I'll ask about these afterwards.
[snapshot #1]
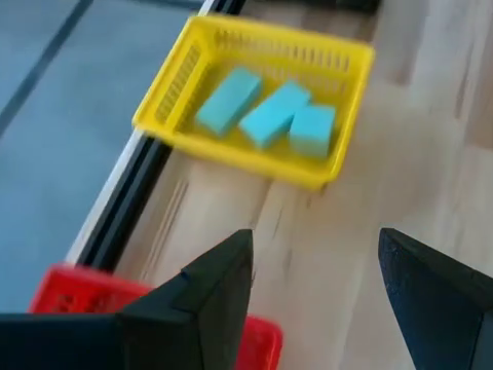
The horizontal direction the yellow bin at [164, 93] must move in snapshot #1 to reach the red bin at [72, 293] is left.
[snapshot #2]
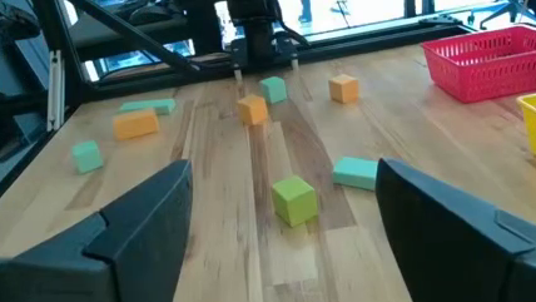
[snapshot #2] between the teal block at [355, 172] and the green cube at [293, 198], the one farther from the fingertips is the teal block.
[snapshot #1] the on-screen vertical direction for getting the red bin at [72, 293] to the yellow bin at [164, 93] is up
